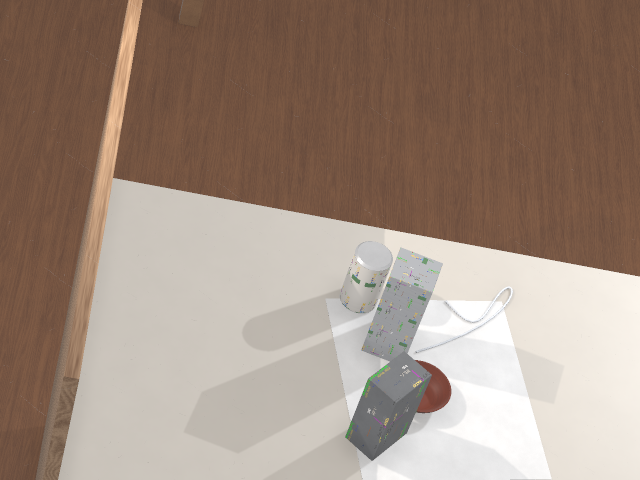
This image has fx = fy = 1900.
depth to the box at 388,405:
9.7ft
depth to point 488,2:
16.9ft
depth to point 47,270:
13.7ft
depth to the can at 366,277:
10.5ft
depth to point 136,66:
15.3ft
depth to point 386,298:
10.2ft
